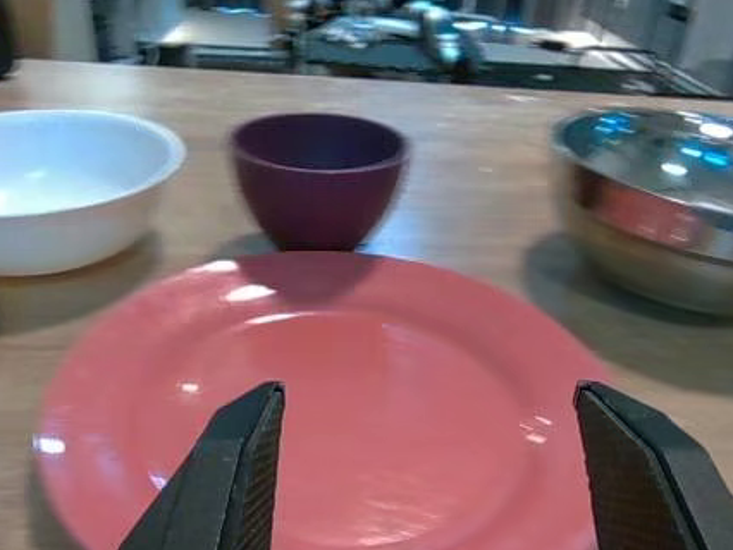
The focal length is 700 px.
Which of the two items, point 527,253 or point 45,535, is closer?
point 45,535

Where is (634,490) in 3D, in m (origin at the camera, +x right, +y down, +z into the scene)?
(0.033, 0.027, 0.085)

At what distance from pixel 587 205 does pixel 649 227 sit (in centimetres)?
3.2

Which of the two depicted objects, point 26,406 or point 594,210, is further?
point 594,210

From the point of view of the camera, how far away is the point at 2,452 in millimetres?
235

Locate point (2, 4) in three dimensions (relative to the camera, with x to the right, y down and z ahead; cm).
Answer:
(-32.5, -24.2, 63.3)

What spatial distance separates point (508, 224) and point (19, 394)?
0.931ft

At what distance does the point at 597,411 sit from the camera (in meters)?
0.097

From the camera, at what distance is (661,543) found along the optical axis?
0.251ft

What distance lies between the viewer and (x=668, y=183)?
406 mm

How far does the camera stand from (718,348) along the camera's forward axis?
0.324 m

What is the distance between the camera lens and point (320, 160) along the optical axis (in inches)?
16.26

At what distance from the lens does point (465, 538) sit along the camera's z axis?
0.209 meters

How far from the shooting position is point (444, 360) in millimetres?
289

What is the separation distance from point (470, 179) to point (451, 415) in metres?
0.267

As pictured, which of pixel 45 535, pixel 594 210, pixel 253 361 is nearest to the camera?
pixel 45 535

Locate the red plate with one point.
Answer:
[320,427]

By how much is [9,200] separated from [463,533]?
32.3 centimetres
